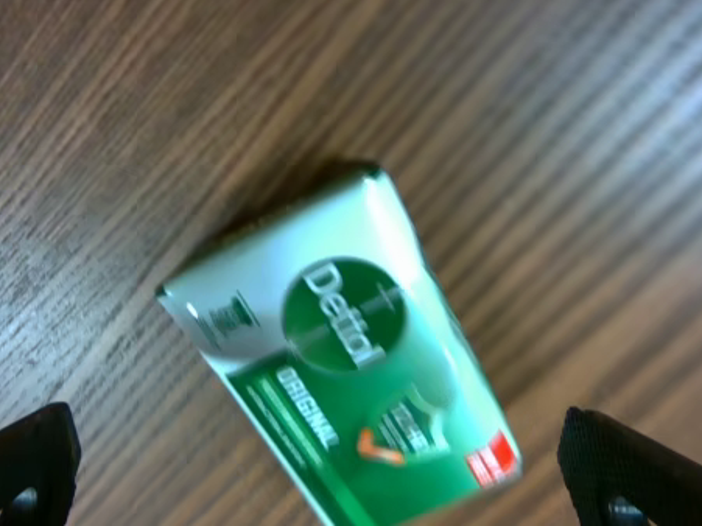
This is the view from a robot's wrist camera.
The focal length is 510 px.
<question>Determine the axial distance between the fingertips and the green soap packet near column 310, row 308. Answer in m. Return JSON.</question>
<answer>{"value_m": 0.02}</answer>
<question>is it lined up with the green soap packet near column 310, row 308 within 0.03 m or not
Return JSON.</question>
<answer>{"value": true}</answer>
